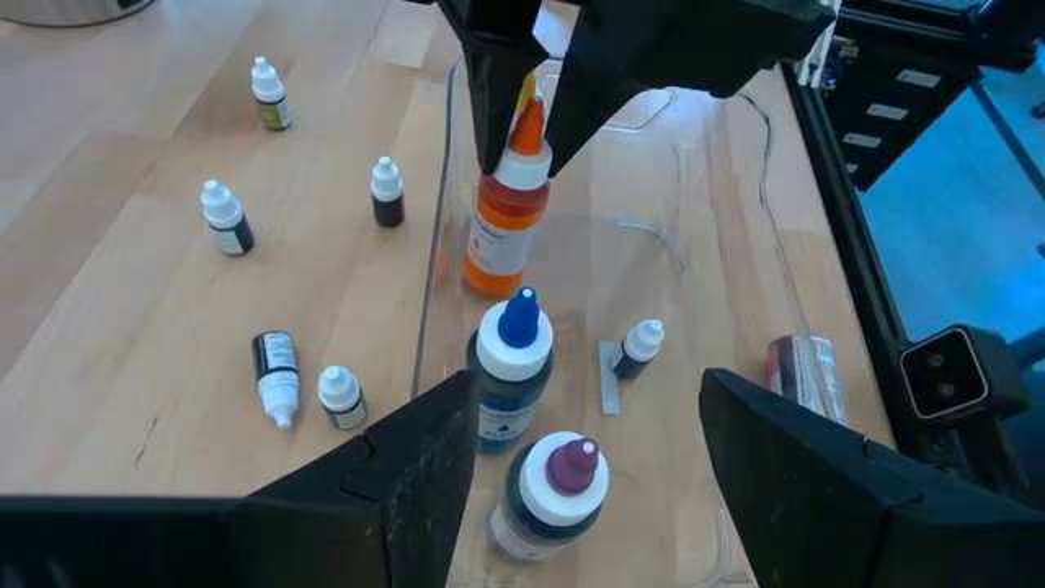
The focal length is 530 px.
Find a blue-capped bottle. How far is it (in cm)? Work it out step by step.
Location: (510, 343)
Edge pixels: (471, 369), (551, 369)
Apparent span = 551 - 471 = 80 px
Real span ≈ 3.1 cm
Distance = focal length * real span / apparent span = 530 * 3.1 / 80 = 20.5 cm
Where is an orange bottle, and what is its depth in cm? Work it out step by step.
Location: (513, 190)
Edge pixels: (479, 189), (546, 203)
Apparent span = sqrt((546 - 479)^2 + (203 - 189)^2) = 68 px
Real span ≈ 3.3 cm
Distance = focal length * real span / apparent span = 530 * 3.3 / 68 = 25.7 cm
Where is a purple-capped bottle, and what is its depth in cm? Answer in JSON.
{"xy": [546, 513], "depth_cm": 16.4}
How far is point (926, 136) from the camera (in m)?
2.064
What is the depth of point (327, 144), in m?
0.365
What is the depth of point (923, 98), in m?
0.597
